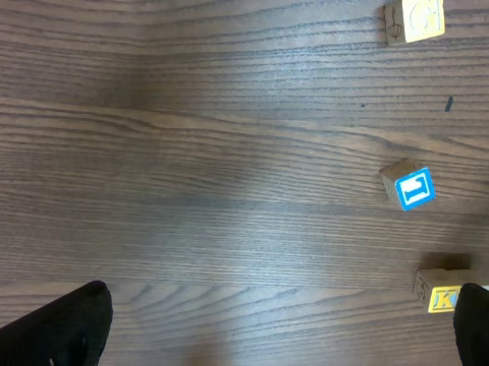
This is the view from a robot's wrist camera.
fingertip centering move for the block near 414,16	right 10 cm / up 8 cm
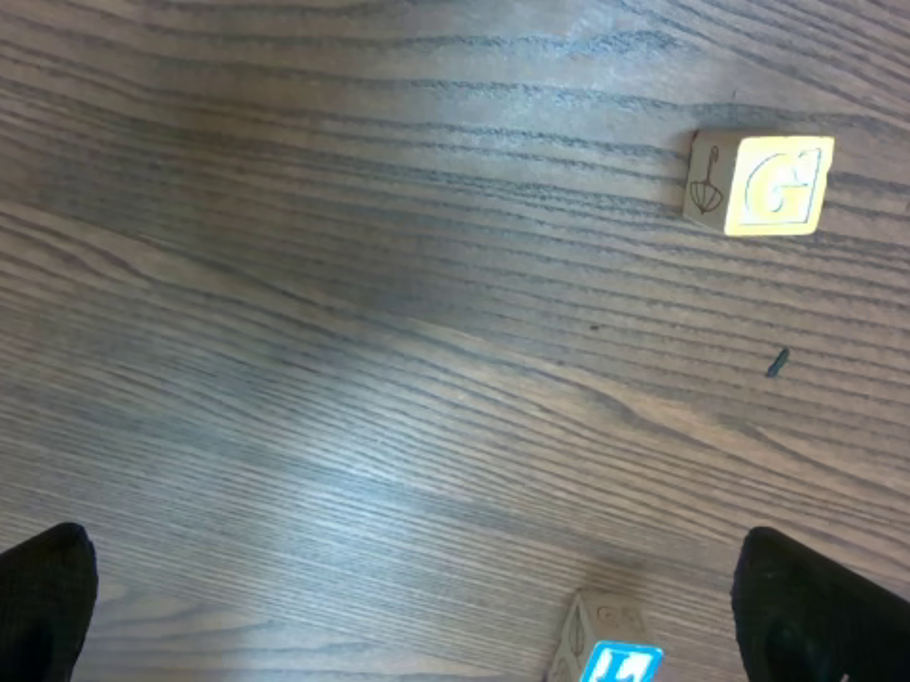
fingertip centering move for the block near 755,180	right 11 cm / up 3 cm
